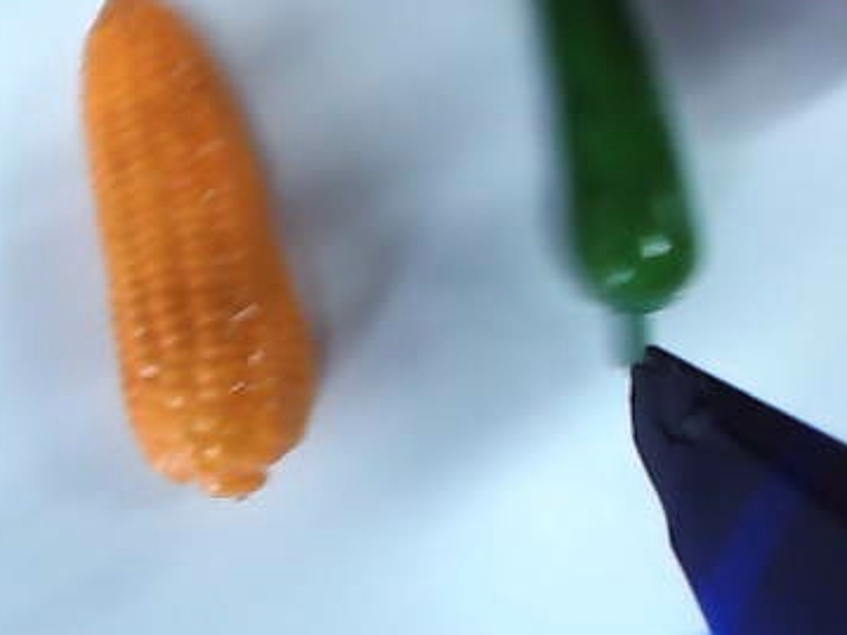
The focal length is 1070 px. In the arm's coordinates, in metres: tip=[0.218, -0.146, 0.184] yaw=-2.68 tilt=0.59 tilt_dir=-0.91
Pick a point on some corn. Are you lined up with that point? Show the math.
Corn: at (192, 244)
Going straight down, the gripper lands at: (364, 399)
Error right in the image ≈ -0.037 m
Error up in the image ≈ 0.036 m
Image right, in the arm's axes = (cos(yaw), sin(yaw)) = (cos(-2.68), sin(-2.68)) = (-0.895, -0.445)
Image up, in the arm's axes = (-sin(yaw), cos(yaw)) = (0.445, -0.895)
Move = error right × image right + error up × image up = -0.037 × (-0.895, -0.445) + 0.036 × (0.445, -0.895) = (0.049, -0.016) m
New position = tip + move = (0.218, -0.146) + (0.049, -0.016) = (0.267, -0.162) m
Length of the move = √(0.049² + (-0.016)²) = 0.052 m
Lined up (within 0.02 m)? 0.052 ≥ 0.02, so no
